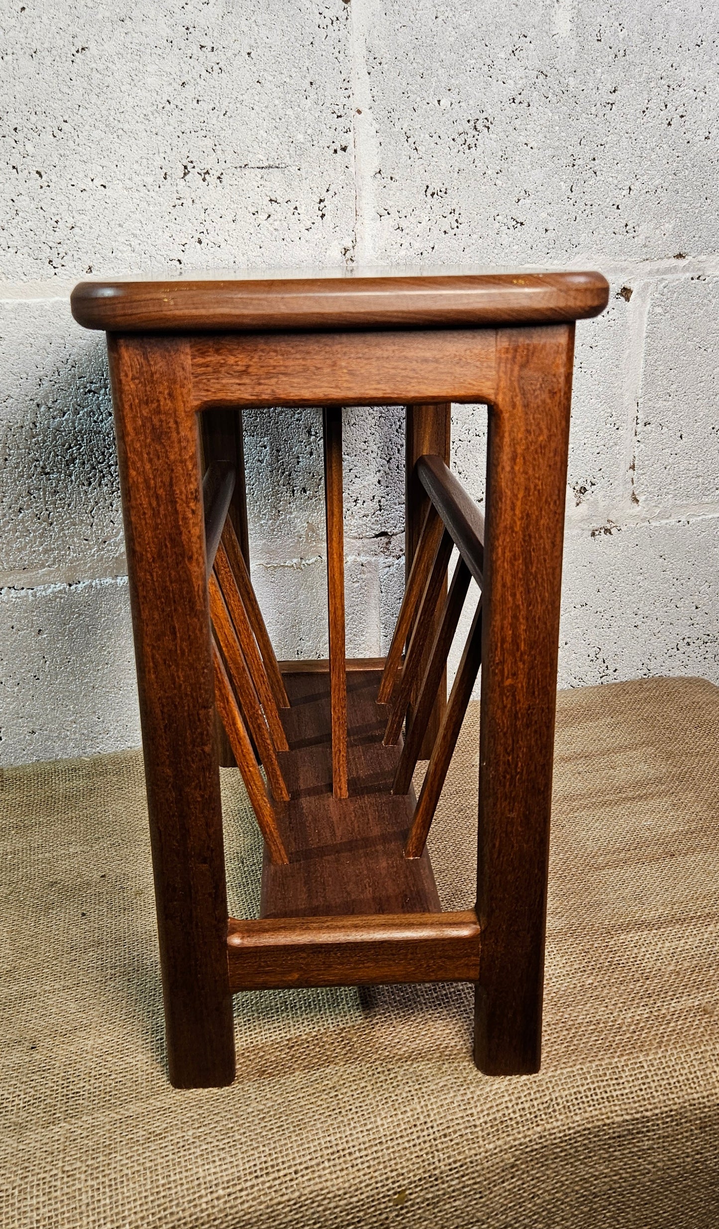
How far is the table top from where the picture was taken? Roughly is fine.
0.83 metres.
